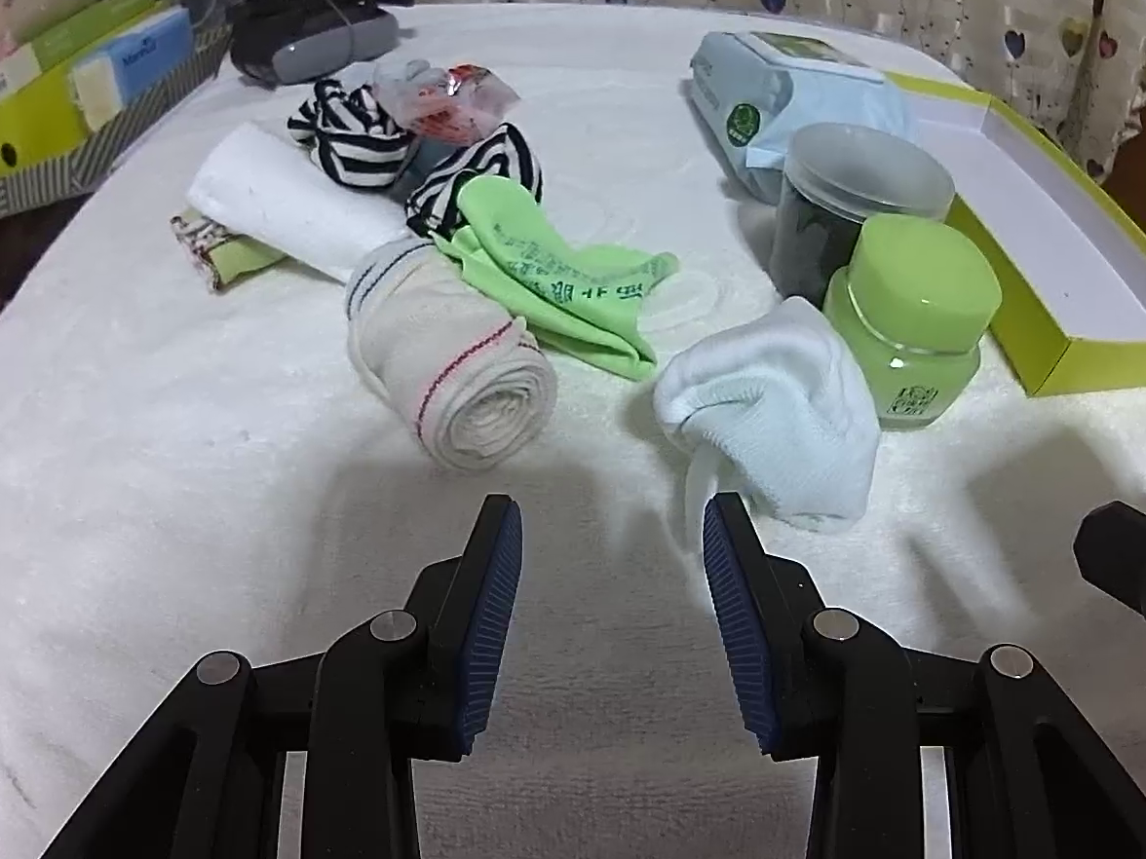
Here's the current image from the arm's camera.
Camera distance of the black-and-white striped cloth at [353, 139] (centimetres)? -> 21.2 cm.
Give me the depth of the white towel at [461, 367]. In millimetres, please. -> 151 mm.
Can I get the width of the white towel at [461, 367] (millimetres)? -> 42 mm.
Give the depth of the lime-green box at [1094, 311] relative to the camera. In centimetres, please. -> 24.4 cm.
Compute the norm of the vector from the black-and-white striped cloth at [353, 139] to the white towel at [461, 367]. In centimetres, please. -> 12.5 cm.
